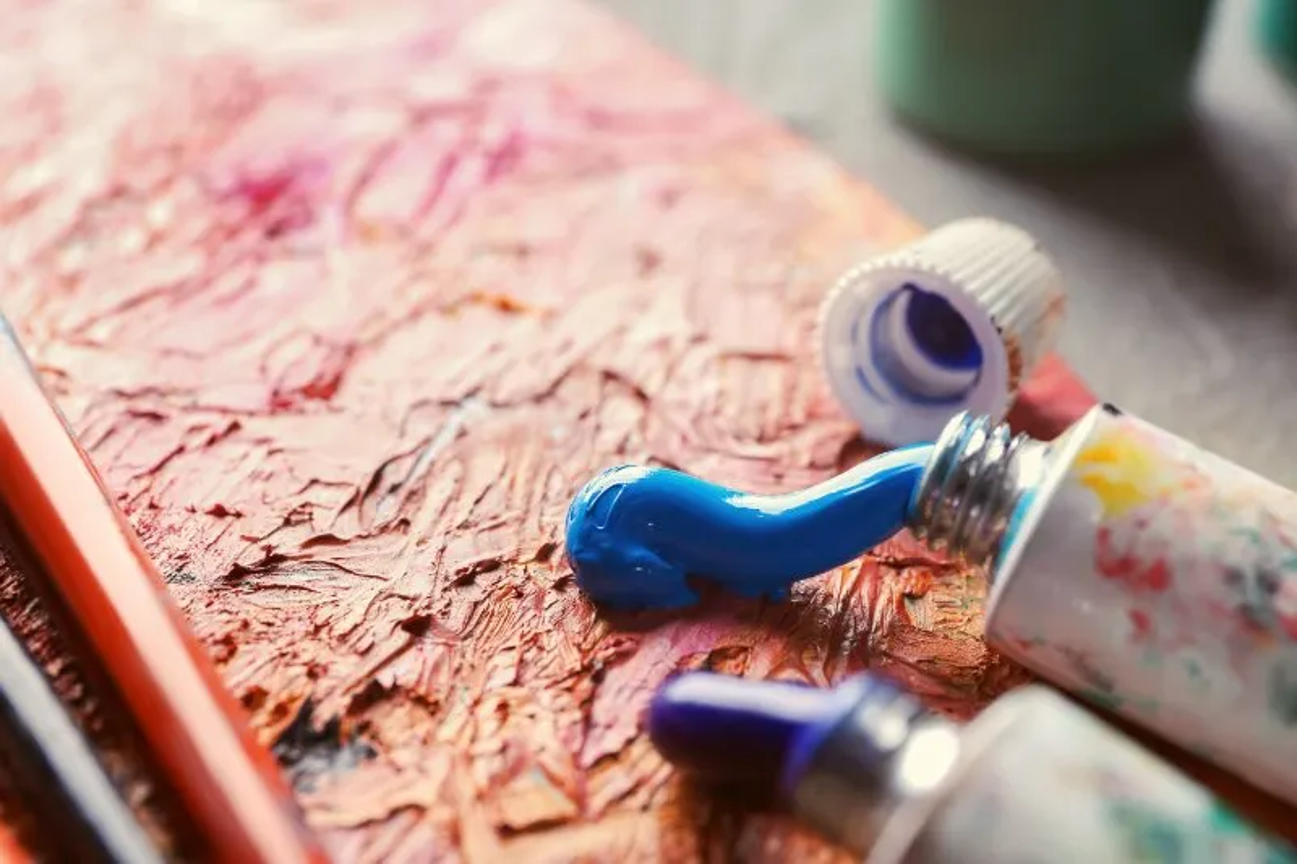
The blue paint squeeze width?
0.007 meters.
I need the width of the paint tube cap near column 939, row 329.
0.015 meters.
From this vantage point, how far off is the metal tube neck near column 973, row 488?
0.129 meters.
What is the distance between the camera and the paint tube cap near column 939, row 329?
0.154 meters.
